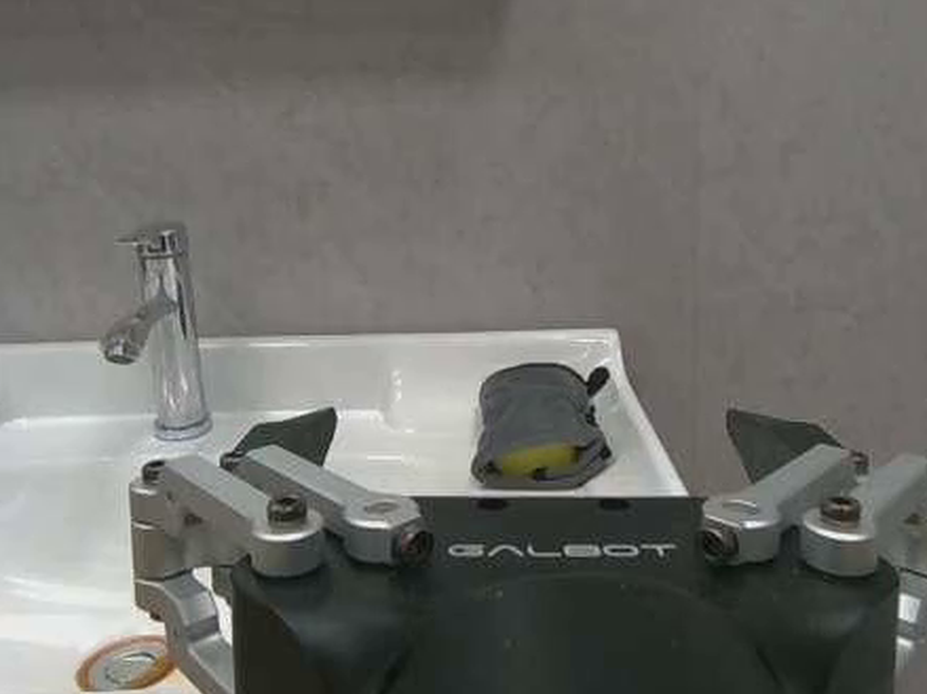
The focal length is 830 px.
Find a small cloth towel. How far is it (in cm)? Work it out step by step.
Position in the image: (533, 403)
Endpoints: (482, 426), (596, 426)
Apparent span = 596 − 482 = 114 px
Actual span ≈ 8.9 cm
Depth = focal length × actual span ÷ apparent span = 830 × 8.9 ÷ 114 = 64.8 cm
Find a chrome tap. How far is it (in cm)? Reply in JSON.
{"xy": [161, 325], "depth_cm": 70.8}
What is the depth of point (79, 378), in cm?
77.6
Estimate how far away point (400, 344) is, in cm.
78.7
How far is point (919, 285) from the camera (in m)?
0.821
